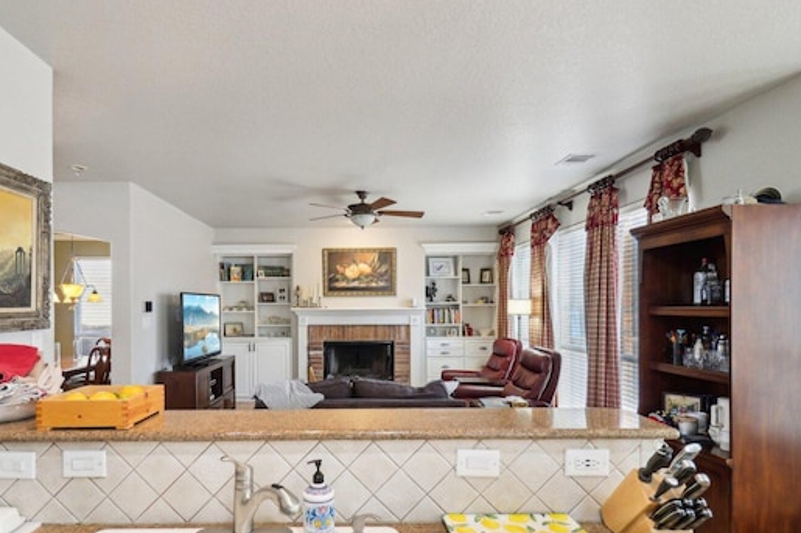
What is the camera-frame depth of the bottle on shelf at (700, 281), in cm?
284.6
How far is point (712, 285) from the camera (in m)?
2.775
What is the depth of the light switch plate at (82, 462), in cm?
138.5
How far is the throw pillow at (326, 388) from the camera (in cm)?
338.5
